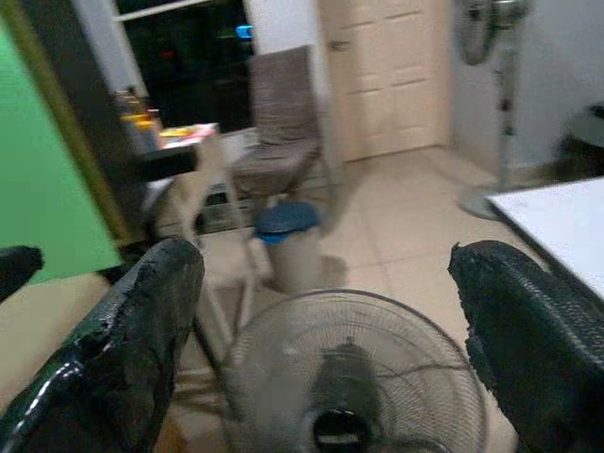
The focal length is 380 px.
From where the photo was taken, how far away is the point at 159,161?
2.735 ft

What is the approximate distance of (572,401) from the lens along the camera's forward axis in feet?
0.196

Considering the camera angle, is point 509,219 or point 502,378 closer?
point 502,378

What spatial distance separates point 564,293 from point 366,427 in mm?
614

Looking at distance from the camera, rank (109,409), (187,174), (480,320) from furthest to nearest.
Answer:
(187,174) → (480,320) → (109,409)

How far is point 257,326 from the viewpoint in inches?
24.26

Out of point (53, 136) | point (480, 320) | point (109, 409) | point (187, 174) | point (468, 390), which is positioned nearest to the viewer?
point (109, 409)

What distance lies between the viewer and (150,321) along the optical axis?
2.80 inches

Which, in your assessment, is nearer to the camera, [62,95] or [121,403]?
[121,403]

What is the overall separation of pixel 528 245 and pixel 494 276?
0.407 m

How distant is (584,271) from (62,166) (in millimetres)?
556

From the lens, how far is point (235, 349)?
0.614m

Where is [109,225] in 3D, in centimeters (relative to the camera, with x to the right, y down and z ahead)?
(-24.9, 0.4, 49.6)

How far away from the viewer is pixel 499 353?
79 millimetres

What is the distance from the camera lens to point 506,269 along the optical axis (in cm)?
7.7

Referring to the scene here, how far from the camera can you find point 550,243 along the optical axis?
1.307ft

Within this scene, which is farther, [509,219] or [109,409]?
[509,219]

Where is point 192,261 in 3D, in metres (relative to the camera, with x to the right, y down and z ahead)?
(-0.026, 0.009, 0.092)

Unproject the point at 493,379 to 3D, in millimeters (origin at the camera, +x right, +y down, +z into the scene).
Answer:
(41, 34, 82)

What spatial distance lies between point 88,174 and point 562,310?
517 mm

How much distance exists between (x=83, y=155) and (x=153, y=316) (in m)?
0.476

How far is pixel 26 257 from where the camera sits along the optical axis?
0.186 metres
